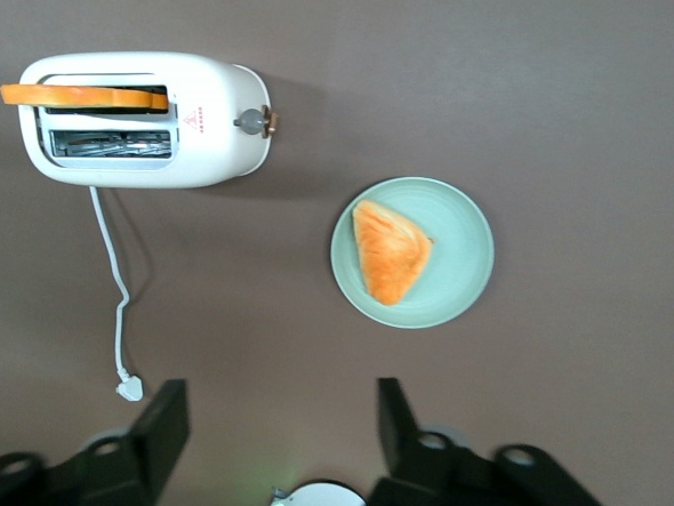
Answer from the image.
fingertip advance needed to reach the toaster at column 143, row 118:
28.6 cm.
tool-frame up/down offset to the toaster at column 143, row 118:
Up by 12.9 cm.
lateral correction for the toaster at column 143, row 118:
Left by 15.6 cm.
